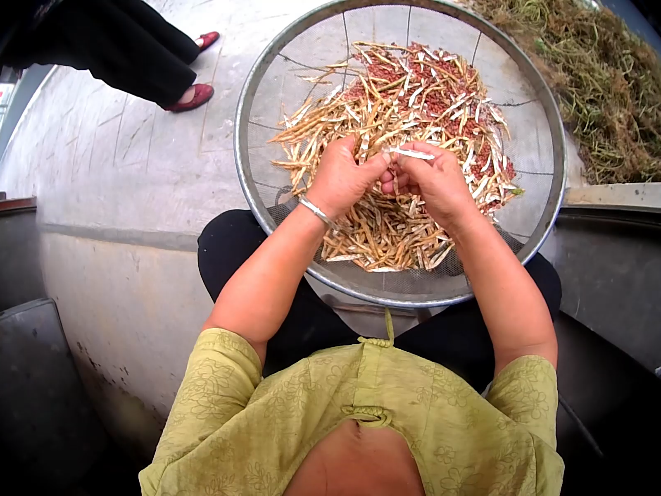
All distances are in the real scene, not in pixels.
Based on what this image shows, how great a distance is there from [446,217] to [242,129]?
0.302m

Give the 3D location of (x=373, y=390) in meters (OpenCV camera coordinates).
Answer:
(0.044, 0.146, 0.232)

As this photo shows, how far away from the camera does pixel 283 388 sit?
19.6cm

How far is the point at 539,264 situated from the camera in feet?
0.986

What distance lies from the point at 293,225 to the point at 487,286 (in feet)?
0.755

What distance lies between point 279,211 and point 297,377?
0.237 meters

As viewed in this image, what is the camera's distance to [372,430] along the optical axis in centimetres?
20.0

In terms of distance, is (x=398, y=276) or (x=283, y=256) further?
(x=398, y=276)

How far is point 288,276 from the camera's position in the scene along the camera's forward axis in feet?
0.947

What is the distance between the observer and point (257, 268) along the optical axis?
0.280m

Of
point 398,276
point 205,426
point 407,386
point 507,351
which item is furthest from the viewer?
point 398,276

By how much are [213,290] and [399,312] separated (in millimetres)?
572

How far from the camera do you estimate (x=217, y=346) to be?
253 mm

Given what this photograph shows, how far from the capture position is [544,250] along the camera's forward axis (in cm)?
66.0

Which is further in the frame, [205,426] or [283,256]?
[283,256]

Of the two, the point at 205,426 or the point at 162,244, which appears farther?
the point at 162,244

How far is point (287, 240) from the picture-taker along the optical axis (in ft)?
0.884

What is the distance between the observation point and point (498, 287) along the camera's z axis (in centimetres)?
24.0

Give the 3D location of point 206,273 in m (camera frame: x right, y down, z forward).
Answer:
(-0.175, 0.035, 0.329)

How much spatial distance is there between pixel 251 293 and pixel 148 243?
0.917m

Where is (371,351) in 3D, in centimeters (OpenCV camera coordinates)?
(4.6, 12.0, 27.6)

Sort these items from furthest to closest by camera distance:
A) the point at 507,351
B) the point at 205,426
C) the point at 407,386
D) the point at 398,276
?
the point at 398,276
the point at 507,351
the point at 407,386
the point at 205,426

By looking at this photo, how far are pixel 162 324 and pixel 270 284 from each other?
42.23 inches
